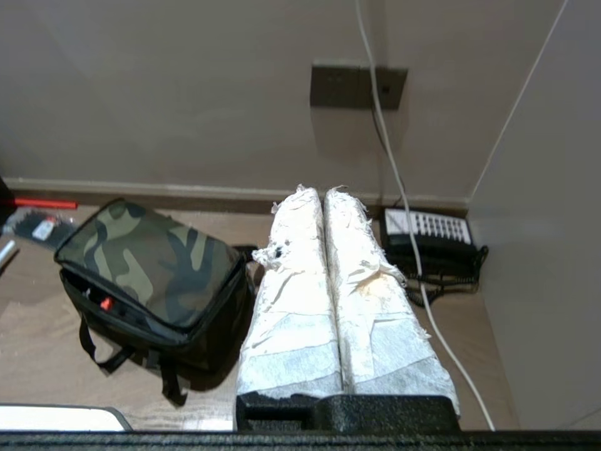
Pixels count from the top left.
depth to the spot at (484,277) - 92 cm.
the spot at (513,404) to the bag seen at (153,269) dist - 72 cm.
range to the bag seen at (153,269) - 71 cm.
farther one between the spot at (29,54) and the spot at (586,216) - The spot at (29,54).
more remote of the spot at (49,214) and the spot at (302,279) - The spot at (49,214).
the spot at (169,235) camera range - 75 cm.
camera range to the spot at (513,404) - 77 cm.
